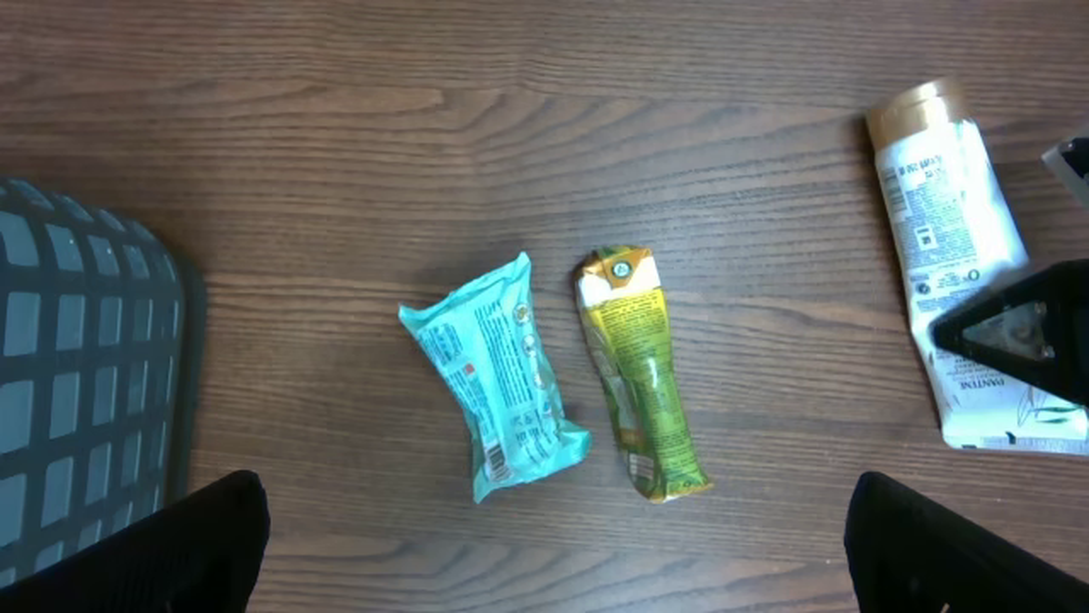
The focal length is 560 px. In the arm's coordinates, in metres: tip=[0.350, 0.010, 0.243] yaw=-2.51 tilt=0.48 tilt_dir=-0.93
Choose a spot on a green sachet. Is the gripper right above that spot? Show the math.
Green sachet: pixel (638, 370)
Spot straight below the gripper: (548, 376)
Error right in the picture ≈ 0.048 m
Error up in the picture ≈ 0.007 m
Picture right, in the arm's axes = (cos(yaw), sin(yaw)) = (cos(-2.51), sin(-2.51)) = (-0.807, -0.590)
Picture up, in the arm's axes = (-sin(yaw), cos(yaw)) = (0.590, -0.807)
Move = error right × picture right + error up × picture up = 0.048 × (-0.807, -0.590) + 0.007 × (0.590, -0.807) = (-0.035, -0.034) m
Goal = tip + move = (0.350, 0.010) + (-0.035, -0.034) = (0.315, -0.024) m
Length of the move = √((-0.035)² + (-0.034)²) = 0.049 m
Lined up (within 0.02 m)? 0.049 ≥ 0.02, so no
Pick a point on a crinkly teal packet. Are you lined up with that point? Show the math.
Crinkly teal packet: pixel (496, 378)
Spot straight below the gripper: (548, 376)
Error right in the picture ≈ -0.029 m
Error up in the picture ≈ -0.001 m
Picture right, in the arm's axes = (cos(yaw), sin(yaw)) = (cos(-2.51), sin(-2.51)) = (-0.807, -0.590)
Picture up, in the arm's axes = (-sin(yaw), cos(yaw)) = (0.590, -0.807)
Move = error right × picture right + error up × picture up = -0.029 × (-0.807, -0.590) + (-0.001) × (0.590, -0.807) = (0.023, 0.018) m
Goal = tip + move = (0.350, 0.010) + (0.023, 0.018) = (0.373, 0.028) m
Length of the move = √(0.023² + 0.018²) = 0.029 m
Lined up (within 0.02 m)? 0.029 ≥ 0.02, so no
